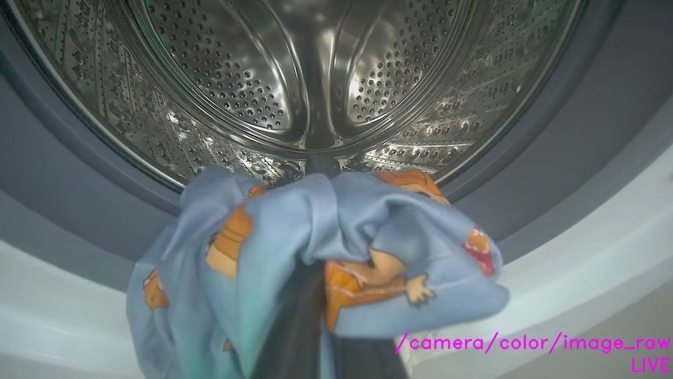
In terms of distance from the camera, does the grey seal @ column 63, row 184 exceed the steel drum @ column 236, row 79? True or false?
false
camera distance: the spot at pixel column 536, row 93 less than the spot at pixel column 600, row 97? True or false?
false
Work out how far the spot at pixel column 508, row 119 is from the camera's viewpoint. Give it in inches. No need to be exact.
7 in
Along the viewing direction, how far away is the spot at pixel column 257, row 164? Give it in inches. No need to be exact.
16 in
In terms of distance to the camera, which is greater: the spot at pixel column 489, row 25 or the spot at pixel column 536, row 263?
the spot at pixel column 489, row 25
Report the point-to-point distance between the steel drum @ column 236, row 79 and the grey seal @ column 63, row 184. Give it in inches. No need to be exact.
13 in
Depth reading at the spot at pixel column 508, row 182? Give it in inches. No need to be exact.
6 in
